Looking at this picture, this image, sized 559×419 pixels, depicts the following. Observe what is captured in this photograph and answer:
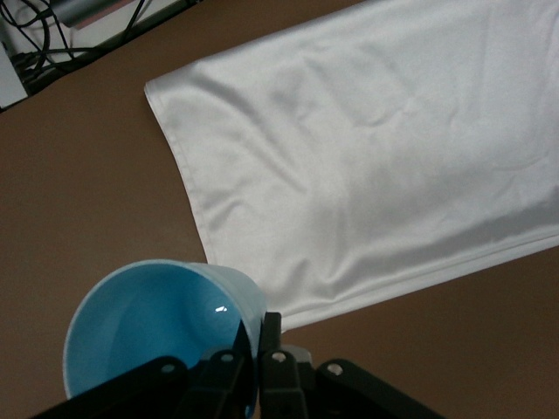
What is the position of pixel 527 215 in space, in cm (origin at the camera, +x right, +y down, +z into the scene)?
(29.7, 0.2, 40.6)

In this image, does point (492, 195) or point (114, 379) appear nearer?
point (114, 379)

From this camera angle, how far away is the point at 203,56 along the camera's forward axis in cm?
42.3

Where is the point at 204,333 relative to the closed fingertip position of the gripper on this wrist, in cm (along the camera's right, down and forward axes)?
(-3.7, 1.0, 4.0)

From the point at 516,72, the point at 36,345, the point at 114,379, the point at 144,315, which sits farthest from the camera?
the point at 36,345

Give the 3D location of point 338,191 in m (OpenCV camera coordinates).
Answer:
(0.069, -0.027, 0.416)

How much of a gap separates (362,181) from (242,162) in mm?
150

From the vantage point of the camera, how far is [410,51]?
41.0cm

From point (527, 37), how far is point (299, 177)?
322 millimetres

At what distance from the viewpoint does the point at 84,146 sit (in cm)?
43.1

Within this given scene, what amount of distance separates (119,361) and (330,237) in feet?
0.969

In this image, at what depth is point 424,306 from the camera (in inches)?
16.42

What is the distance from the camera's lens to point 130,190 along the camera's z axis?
42.9 centimetres

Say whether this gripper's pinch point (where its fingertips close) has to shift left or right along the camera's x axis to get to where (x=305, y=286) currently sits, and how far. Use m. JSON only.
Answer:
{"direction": "right", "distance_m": 0.038}

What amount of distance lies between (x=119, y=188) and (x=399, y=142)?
0.356 m

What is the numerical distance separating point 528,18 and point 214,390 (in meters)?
0.525

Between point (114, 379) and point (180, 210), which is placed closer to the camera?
point (114, 379)

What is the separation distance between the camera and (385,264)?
1.351 feet

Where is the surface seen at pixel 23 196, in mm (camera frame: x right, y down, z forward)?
(-336, -21, 435)

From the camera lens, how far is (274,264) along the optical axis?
417mm

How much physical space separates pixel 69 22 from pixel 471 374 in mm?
656

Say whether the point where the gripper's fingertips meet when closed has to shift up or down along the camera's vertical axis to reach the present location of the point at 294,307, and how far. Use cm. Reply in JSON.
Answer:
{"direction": "down", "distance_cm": 5.3}

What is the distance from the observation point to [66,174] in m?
0.432

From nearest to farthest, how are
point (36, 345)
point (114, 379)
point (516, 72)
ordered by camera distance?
point (114, 379)
point (516, 72)
point (36, 345)

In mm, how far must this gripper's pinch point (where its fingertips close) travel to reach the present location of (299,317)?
262

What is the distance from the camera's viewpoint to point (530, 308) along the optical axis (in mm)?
412
